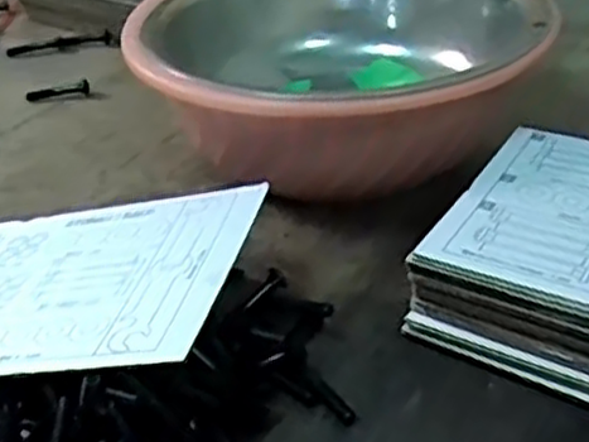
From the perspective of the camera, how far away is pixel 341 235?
0.727 metres

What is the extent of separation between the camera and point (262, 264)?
683 millimetres

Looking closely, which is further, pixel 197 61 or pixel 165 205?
pixel 197 61

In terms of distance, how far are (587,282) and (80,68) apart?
708 millimetres

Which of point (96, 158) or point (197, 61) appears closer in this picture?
point (197, 61)

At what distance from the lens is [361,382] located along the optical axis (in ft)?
1.915

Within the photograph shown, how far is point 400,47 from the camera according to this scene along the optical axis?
0.884 metres

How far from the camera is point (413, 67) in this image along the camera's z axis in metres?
0.900

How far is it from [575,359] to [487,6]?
0.359 metres

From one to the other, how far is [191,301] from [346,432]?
4.88 inches

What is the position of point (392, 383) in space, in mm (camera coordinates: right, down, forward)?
(65, 106, 586)

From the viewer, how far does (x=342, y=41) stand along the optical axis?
3.003 feet

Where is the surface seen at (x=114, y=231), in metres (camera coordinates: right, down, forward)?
(-0.134, 0.008, 0.657)

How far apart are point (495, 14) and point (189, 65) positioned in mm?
275

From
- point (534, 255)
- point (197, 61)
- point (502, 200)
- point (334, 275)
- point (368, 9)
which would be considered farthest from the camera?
point (368, 9)

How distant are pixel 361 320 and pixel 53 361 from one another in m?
0.221

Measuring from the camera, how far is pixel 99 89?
0.991 meters

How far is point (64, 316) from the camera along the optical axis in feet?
1.886

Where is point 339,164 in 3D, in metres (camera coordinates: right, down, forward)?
(0.036, -0.045, 0.701)

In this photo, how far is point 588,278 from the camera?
0.534 metres

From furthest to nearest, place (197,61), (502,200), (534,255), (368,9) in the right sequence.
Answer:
(368,9) → (197,61) → (502,200) → (534,255)

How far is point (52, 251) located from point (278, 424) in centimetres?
22.6

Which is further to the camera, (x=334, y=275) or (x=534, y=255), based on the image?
(x=334, y=275)
